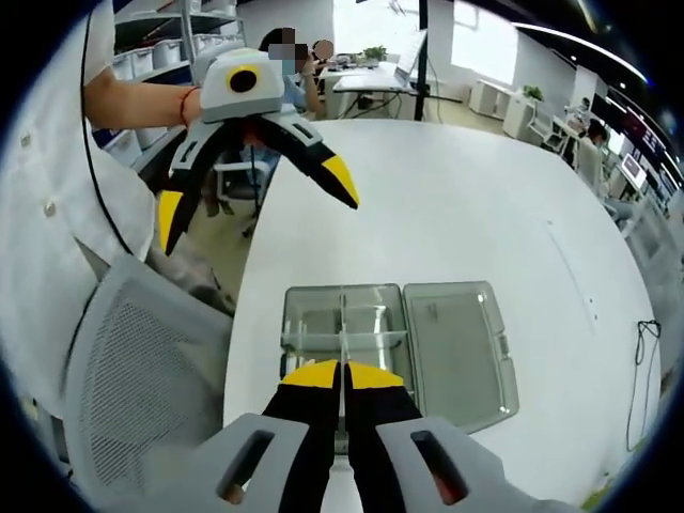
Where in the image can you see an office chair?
(138, 373)

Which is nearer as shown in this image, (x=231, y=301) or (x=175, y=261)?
(x=175, y=261)

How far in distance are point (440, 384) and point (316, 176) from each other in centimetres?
22.1

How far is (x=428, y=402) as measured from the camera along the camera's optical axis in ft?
0.542

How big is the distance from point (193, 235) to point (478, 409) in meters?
1.736

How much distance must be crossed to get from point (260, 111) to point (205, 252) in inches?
53.51

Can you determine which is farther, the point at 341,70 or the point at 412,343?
the point at 341,70

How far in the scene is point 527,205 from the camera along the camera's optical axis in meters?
0.362

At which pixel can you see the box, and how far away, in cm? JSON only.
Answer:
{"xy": [310, 326], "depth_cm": 24.2}

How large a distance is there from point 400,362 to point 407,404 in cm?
14.5

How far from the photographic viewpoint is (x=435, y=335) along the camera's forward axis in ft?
0.672

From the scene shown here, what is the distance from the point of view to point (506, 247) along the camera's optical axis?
29.8 centimetres

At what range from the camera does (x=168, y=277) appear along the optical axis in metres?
0.239

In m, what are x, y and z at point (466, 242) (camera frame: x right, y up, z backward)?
(0.188, 0.029, -0.307)

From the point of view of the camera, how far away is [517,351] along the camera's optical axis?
0.203 meters

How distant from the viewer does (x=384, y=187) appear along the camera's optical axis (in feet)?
1.272

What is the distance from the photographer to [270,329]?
24.2cm

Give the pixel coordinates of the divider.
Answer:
[344, 330]

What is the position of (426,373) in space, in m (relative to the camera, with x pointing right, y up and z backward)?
(0.078, -0.105, -0.182)

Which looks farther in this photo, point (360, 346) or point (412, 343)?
point (360, 346)
